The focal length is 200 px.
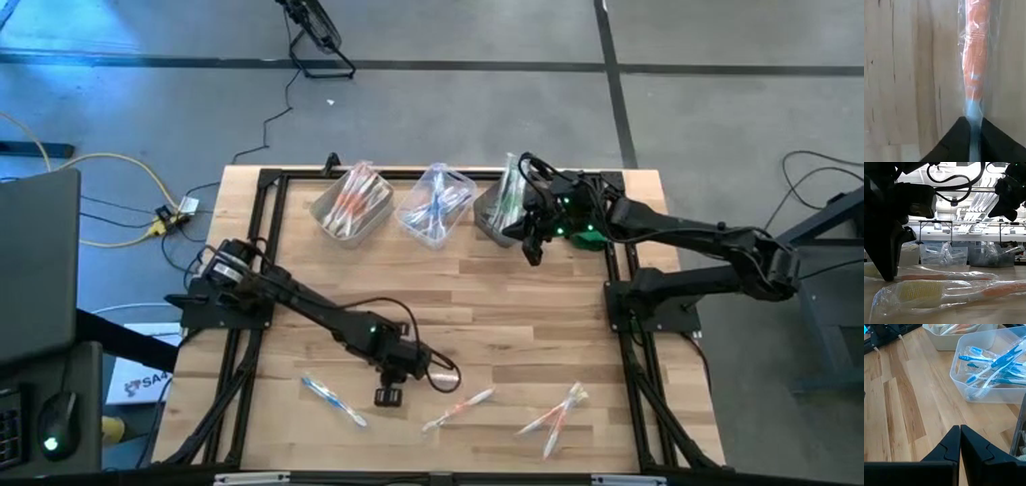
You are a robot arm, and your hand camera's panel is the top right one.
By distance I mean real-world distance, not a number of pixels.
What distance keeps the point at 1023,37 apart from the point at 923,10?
0.173ft

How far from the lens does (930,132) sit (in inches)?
4.08

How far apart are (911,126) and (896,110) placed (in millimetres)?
11

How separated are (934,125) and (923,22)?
0.052m

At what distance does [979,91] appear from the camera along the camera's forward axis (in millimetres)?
103

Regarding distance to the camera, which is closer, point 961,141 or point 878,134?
point 961,141

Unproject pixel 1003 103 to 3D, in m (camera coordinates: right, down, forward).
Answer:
(0.031, 0.012, 0.107)

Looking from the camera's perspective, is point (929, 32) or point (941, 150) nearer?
point (941, 150)

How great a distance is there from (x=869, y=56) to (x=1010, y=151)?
7.5cm

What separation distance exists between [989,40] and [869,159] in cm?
8.6

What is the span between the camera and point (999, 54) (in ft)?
0.345

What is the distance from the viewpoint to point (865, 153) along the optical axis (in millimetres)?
101

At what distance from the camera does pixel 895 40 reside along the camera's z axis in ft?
0.327

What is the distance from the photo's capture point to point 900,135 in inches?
4.02

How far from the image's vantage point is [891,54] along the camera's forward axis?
0.100 m

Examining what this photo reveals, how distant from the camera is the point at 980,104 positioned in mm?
104

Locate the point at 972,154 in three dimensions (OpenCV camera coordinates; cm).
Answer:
(1.3, 3.6, 9.6)

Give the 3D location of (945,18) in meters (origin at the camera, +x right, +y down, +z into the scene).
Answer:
(0.000, -0.030, 0.101)

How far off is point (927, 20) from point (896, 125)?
5.4 cm

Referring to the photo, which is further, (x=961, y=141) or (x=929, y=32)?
(x=929, y=32)

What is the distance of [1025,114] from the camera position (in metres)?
0.108
